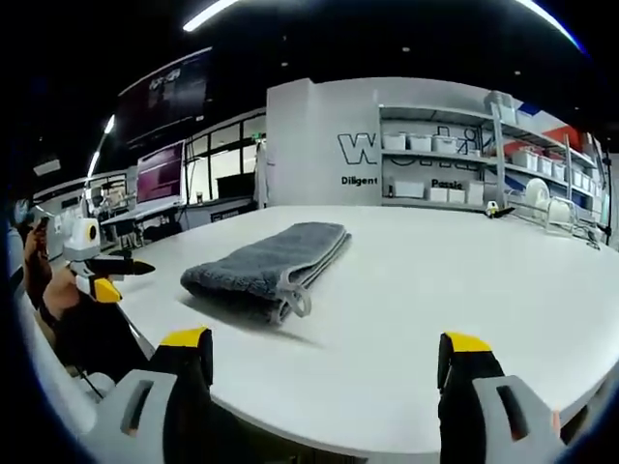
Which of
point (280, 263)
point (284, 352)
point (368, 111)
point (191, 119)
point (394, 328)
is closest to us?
point (284, 352)

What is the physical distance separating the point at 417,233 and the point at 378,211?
470 mm

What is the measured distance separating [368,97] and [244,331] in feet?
10.44

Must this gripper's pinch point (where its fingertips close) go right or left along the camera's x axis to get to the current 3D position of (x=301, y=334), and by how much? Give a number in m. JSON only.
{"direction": "left", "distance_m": 0.031}

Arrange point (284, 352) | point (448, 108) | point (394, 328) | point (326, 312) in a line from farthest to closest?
point (448, 108) > point (326, 312) > point (394, 328) > point (284, 352)

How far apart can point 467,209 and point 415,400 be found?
2749 millimetres

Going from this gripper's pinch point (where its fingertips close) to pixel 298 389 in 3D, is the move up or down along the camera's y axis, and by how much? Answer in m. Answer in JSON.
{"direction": "down", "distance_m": 0.057}

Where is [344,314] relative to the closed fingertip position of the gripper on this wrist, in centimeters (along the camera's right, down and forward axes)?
(1.6, 2.8, 9.3)

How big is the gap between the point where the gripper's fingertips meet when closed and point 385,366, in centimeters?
6.7

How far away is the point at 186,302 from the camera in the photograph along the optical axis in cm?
23.9

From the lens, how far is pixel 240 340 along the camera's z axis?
0.583ft

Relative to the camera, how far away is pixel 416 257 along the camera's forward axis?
0.38m

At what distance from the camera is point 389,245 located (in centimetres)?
46.4

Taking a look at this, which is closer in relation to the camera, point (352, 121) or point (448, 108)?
point (448, 108)

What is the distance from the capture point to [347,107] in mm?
2495

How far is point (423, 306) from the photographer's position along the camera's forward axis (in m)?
0.22

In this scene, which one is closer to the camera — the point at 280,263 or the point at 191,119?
the point at 280,263

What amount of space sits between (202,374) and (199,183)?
17.628 ft

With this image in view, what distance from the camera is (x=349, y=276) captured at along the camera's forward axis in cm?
31.4

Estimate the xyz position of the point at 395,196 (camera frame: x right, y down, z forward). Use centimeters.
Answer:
(90.5, -55.0, 233.8)

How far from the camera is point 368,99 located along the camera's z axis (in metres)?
2.37

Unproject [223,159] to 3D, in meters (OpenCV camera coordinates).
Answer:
(-2.153, -1.840, 3.906)

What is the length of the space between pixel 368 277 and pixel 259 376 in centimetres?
21.9

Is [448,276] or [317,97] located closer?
[448,276]

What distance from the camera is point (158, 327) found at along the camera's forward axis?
17.6cm

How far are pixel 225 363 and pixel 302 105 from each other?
3150 millimetres

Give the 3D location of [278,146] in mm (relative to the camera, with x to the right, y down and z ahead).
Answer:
(-639, -1425, 2770)
